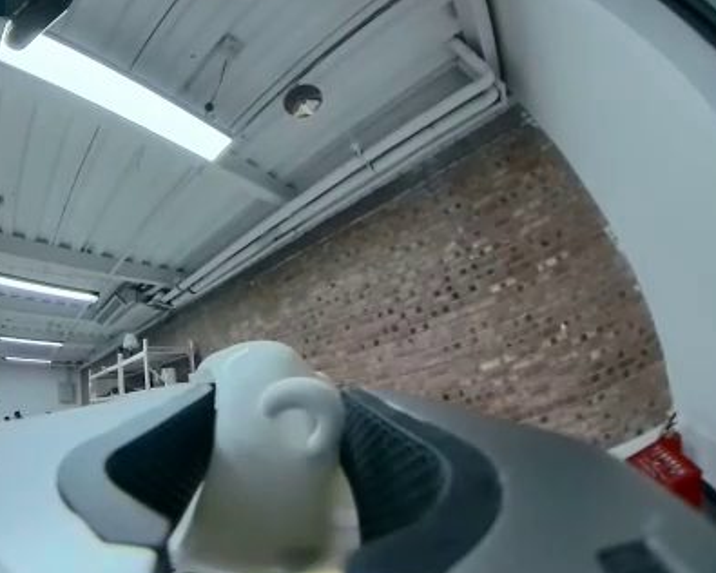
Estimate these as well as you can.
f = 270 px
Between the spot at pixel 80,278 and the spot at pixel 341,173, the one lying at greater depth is the spot at pixel 80,278.
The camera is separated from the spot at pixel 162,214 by 185 centimetres.
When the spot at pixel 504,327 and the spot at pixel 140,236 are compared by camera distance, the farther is the spot at pixel 140,236.
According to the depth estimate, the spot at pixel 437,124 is 158 centimetres from the camera.
